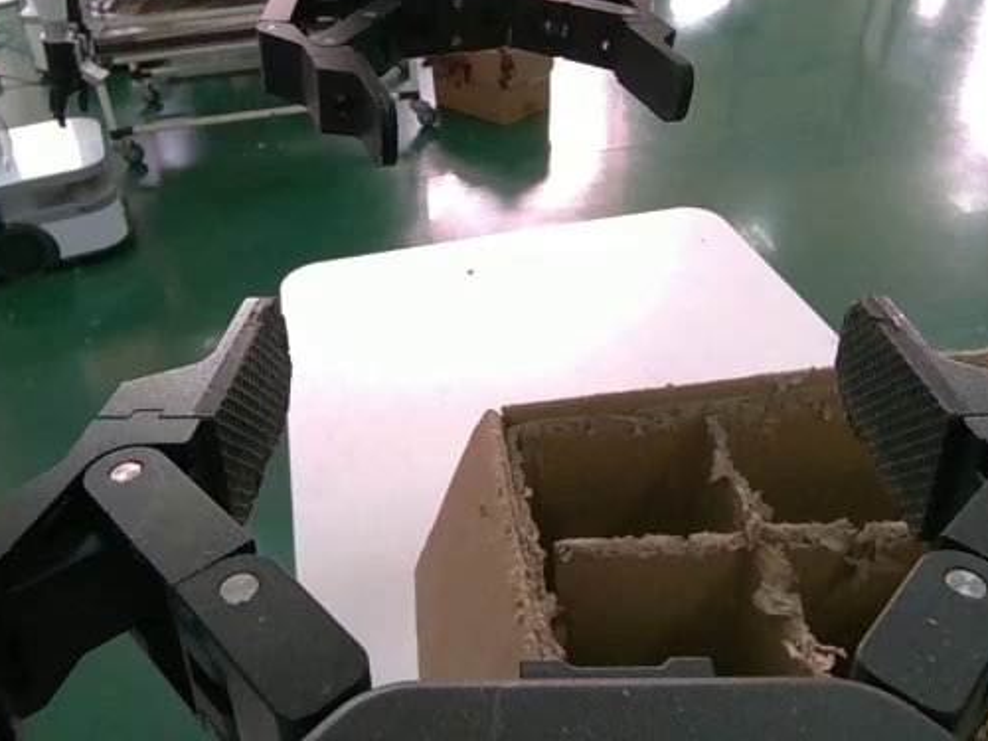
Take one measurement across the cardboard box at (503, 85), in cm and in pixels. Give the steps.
True size ≈ 44.0 cm
Opposite edges: (437, 85), (548, 85)
Apparent size = 548 - 437 = 111 px
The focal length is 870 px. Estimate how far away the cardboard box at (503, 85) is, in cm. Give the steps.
Depth = focal length * true size / apparent size = 870 * 44.0 / 111 = 344.9 cm
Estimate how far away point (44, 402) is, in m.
2.07
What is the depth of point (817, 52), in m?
3.82
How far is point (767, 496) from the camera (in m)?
0.47
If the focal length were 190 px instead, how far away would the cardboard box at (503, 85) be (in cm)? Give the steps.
Depth = focal length * true size / apparent size = 190 * 44.0 / 111 = 75.3 cm
